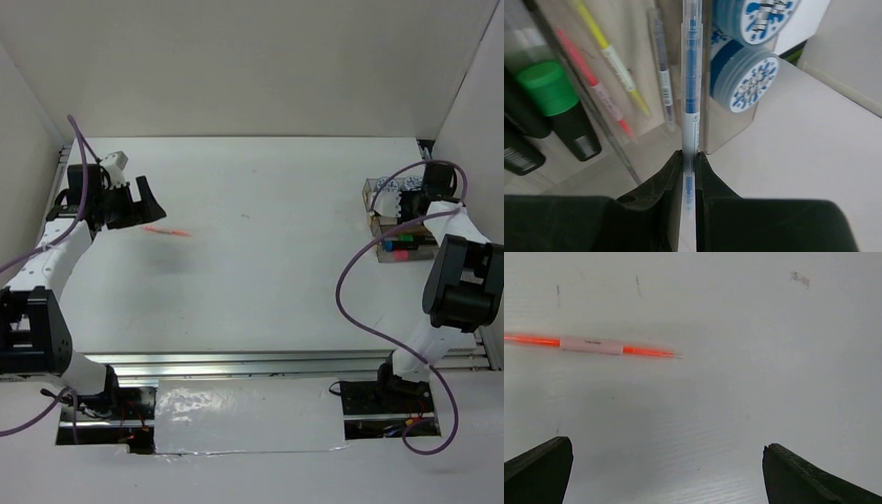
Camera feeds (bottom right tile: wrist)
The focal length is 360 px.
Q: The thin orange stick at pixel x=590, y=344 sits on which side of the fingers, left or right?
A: Left.
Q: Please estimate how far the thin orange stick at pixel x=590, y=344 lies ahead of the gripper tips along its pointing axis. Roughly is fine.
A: 13 cm.
